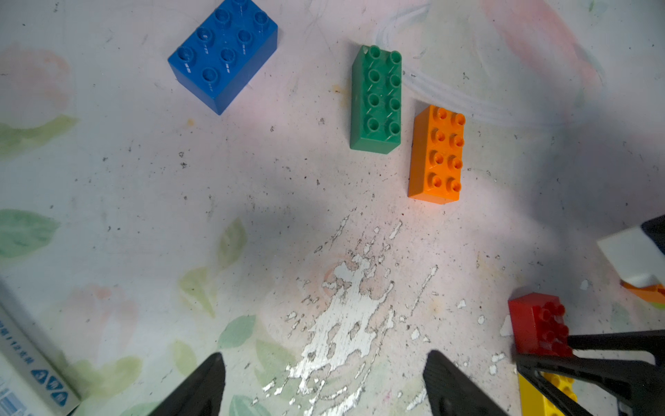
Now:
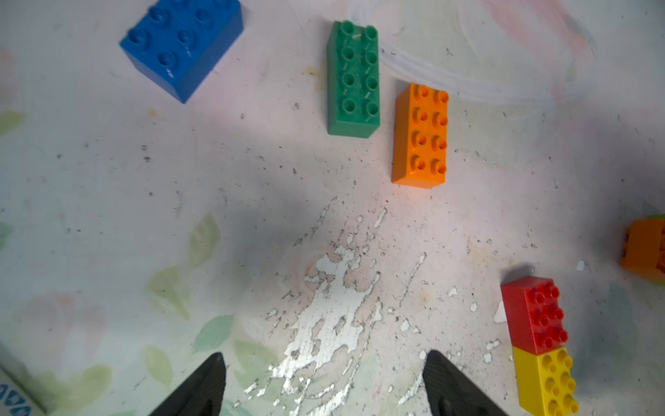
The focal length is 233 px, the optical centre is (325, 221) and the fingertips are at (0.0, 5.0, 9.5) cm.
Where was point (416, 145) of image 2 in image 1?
[433, 163]
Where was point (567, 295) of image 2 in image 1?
[571, 313]
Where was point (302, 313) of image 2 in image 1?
[319, 317]
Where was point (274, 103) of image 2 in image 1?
[301, 118]
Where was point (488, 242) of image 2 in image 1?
[496, 257]
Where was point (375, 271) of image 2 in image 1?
[389, 280]
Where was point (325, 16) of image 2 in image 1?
[352, 39]
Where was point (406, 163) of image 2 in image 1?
[423, 179]
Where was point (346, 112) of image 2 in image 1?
[370, 130]
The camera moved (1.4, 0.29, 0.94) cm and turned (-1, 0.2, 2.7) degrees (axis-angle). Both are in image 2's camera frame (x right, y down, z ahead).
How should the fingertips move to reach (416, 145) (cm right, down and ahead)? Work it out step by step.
Match in image 1: (433, 163)
Lens distortion: small
Without the rotation = (433, 163) rotated by (1, -0.2, -2.7) degrees = (430, 154)
Parallax in x = 430 - 416 = 14 px
Pixels from centre = 430 - 325 = 105 px
Depth = (focal length * move right - pixels from centre * move ahead) / parallax = (233 * 1.4 - 105 * 0.94) / 14 = (326.2 - 98.7) / 14 = 227.5 / 14 = 16.2 cm
Right of the camera: about 6.4 cm
Down from the camera: about -5.0 cm
From the fingertips = (right, down, depth) - fingertips = (6.4, -5.0, 16.2) - (0.0, 5.0, 9.5) = (6.4, -10.0, 6.7) cm
Is that point where the fingertips would close? no
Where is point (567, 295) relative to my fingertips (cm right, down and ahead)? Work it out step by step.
Match in image 1: (571, 313)
Lens distortion: small
Without the rotation = (571, 313) rotated by (1, -0.2, -2.7) degrees = (572, 296)
Parallax in x = 572 - 567 = 5 px, too small to triangulate
Estimated depth: about 21.4 cm
Right of the camera: about 22.3 cm
Down from the camera: about 6.3 cm
From the fingertips = (right, down, depth) - fingertips = (22.3, 6.3, 21.4) - (0.0, 5.0, 9.5) = (22.3, 1.3, 11.9) cm
Is that point where the fingertips would close? no
